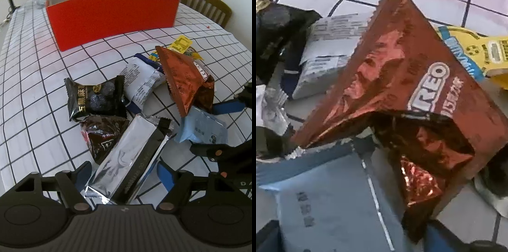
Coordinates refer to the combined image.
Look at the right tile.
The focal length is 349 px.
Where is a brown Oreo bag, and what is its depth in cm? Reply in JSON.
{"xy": [410, 92], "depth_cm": 13.1}
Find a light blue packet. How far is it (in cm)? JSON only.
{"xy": [345, 250], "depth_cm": 12.7}
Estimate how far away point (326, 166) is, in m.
0.140
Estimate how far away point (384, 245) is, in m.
0.128
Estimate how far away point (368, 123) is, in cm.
13.9
